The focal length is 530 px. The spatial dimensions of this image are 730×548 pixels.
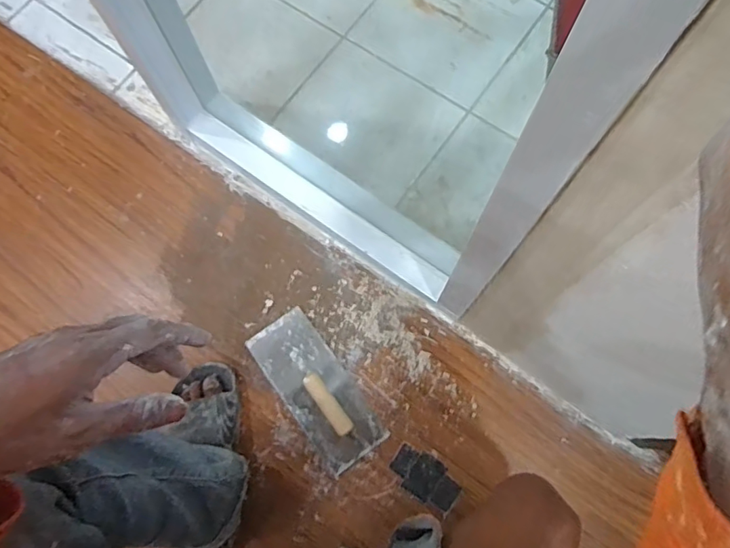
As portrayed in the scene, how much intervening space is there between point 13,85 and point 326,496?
1.014 meters

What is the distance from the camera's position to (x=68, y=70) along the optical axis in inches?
42.44

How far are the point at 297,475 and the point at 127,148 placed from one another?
2.286 feet

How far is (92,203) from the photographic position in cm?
99.4

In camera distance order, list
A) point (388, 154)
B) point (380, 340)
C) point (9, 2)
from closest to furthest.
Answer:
point (380, 340)
point (388, 154)
point (9, 2)

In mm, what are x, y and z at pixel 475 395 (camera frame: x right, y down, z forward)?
(183, 202, 882)

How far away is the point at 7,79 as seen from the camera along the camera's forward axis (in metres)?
1.085

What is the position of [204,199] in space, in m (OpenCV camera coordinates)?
(-0.300, -0.138, 0.992)

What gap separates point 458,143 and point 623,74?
743 millimetres

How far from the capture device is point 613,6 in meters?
0.248

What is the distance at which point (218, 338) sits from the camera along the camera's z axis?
2.985 feet

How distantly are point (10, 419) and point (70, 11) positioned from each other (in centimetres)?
116.1

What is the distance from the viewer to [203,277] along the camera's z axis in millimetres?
951

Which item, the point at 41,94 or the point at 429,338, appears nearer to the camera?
the point at 429,338

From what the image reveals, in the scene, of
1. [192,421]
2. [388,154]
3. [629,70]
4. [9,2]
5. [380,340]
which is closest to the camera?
[629,70]

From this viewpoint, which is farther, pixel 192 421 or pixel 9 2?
pixel 9 2

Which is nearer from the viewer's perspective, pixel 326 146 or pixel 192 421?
pixel 192 421

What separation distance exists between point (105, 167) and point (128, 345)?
809 millimetres

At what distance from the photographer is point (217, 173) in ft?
3.305

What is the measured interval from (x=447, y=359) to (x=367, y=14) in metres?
0.724

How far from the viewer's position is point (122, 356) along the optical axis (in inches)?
13.10

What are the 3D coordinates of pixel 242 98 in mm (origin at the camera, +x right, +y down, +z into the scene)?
(-245, -353, 1066)

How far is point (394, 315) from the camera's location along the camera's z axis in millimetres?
916
